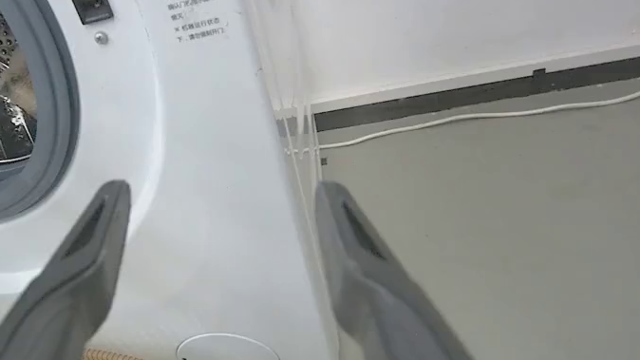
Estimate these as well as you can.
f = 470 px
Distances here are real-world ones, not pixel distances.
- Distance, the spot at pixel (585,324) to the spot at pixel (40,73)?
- It's about 62.1 cm.
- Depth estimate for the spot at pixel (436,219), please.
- Roughly 74.6 cm from the viewpoint.
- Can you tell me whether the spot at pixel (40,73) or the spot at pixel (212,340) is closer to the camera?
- The spot at pixel (40,73) is closer.
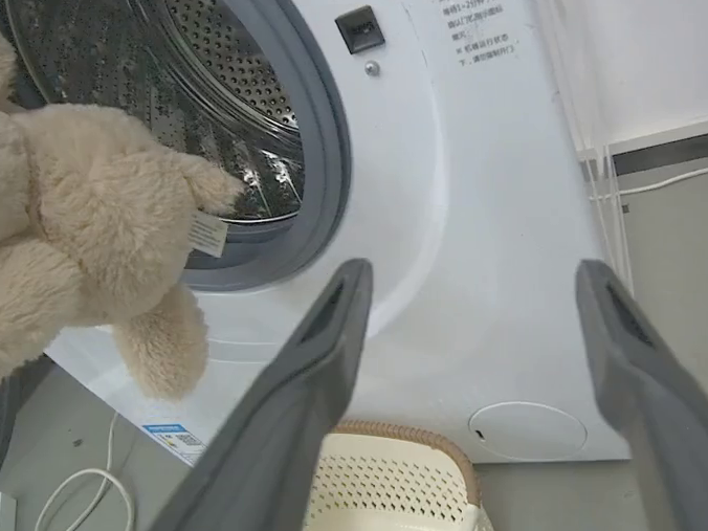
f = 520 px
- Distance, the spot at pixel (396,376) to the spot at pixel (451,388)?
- It's about 5.1 cm.
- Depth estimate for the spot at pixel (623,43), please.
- Roughly 68.3 cm from the viewpoint.
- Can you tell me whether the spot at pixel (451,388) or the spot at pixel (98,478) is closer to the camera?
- The spot at pixel (451,388) is closer.
